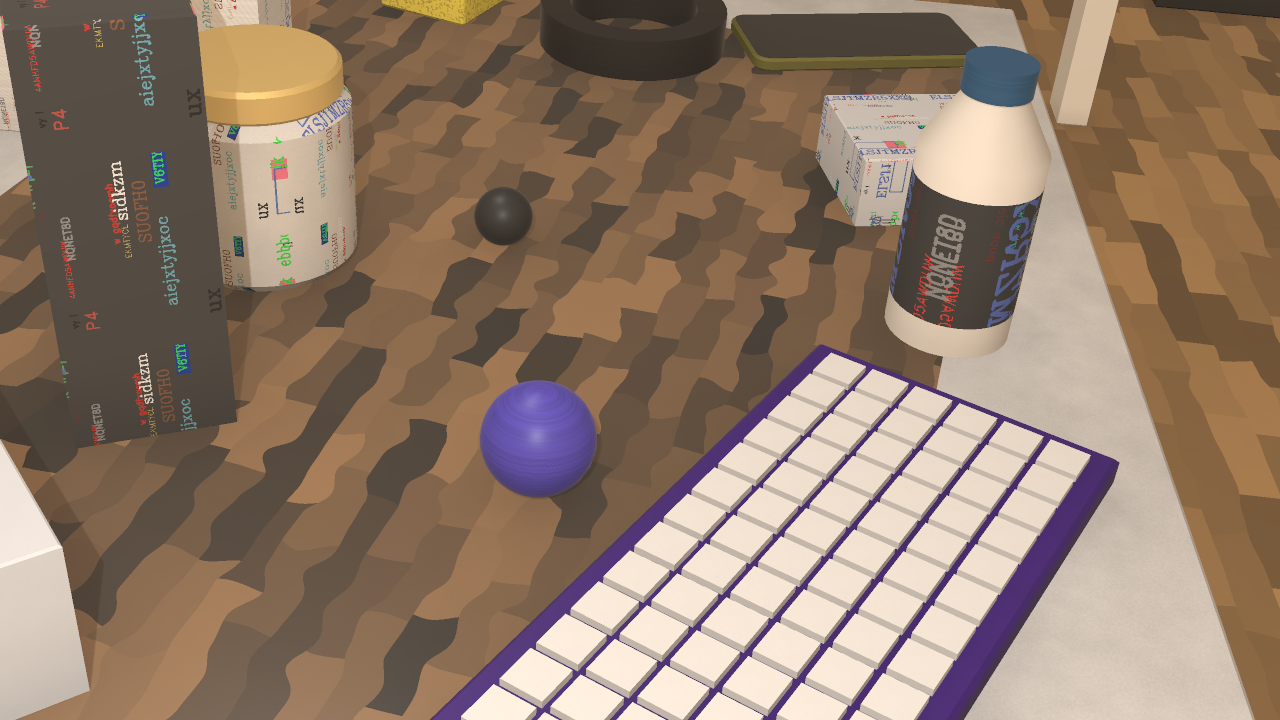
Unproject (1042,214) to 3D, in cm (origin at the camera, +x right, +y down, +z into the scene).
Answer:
(20.5, -7.4, 77.6)

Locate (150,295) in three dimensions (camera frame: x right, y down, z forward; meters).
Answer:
(-0.175, -0.023, 0.545)

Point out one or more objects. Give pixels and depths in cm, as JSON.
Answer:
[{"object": "phone", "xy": [851, 41], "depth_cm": 92.6}, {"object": "ball", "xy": [538, 438], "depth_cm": 53.7}]

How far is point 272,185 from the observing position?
2.076 feet

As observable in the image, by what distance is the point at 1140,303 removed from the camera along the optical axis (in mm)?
2468

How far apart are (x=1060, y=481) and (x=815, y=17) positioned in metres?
0.468

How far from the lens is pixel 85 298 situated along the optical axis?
53.6cm

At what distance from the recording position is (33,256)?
26.66 inches

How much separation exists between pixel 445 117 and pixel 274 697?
417 mm

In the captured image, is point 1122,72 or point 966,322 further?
point 1122,72

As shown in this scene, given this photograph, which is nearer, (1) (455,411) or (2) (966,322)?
(1) (455,411)

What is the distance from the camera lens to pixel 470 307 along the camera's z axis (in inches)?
26.28

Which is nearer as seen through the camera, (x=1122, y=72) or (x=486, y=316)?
(x=486, y=316)

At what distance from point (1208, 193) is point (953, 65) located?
6.818ft

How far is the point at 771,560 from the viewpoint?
1.703ft

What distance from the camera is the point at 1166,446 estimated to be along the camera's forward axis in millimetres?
2149

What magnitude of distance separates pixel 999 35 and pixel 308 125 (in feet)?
1.683

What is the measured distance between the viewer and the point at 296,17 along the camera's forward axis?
91.8 cm
